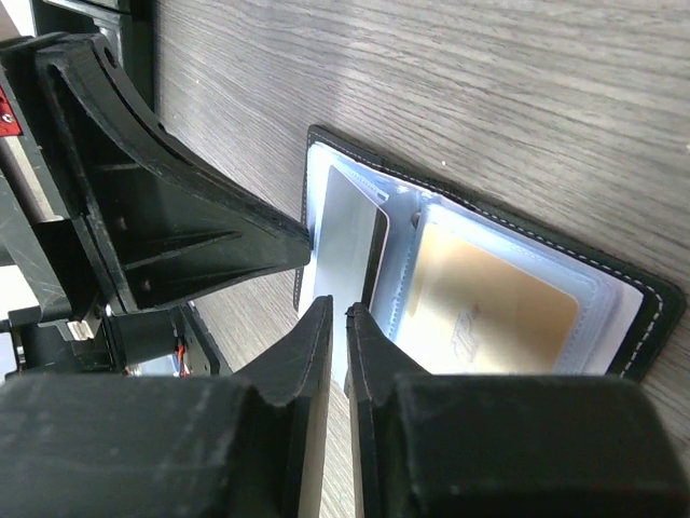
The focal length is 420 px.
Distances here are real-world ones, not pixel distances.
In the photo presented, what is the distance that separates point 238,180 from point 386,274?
6.30 inches

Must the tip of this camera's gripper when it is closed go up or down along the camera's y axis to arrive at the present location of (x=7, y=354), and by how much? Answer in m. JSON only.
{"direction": "down", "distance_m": 0.061}

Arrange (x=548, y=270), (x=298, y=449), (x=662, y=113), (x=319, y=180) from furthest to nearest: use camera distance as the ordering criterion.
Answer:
1. (x=319, y=180)
2. (x=548, y=270)
3. (x=662, y=113)
4. (x=298, y=449)

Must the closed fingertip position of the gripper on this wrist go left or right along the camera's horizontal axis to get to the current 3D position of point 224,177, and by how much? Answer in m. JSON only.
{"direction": "left", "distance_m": 0.050}

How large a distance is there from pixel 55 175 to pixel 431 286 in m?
0.13

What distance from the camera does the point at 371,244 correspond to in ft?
0.54

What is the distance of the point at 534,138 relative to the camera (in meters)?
0.12

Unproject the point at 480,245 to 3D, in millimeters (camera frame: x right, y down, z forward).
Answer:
(41, -4, 130)

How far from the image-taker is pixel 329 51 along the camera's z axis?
179 millimetres

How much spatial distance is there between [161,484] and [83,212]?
0.14 meters

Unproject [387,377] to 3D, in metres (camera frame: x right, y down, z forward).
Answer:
(0.008, 0.023, 0.081)

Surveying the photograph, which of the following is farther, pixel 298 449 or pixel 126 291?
pixel 126 291

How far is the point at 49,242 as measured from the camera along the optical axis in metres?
0.14

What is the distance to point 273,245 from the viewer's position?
0.619 ft

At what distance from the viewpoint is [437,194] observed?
0.469 ft

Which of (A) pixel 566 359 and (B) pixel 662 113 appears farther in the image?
(A) pixel 566 359

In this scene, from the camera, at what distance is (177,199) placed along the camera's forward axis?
16.5 centimetres

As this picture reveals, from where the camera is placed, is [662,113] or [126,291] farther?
[126,291]

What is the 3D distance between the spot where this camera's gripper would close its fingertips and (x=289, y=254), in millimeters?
54

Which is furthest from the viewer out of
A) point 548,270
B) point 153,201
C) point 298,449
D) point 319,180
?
point 319,180

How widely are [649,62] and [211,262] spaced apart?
6.40 inches

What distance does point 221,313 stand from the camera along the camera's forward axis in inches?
14.24

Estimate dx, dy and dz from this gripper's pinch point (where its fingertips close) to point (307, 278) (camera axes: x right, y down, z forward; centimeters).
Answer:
(-1.7, -0.8, 6.7)

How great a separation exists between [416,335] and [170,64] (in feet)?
1.05

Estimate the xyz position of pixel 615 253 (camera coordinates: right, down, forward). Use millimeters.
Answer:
(67, -1, 104)

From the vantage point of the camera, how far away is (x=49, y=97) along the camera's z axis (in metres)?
0.13

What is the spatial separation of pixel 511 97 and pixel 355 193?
70mm
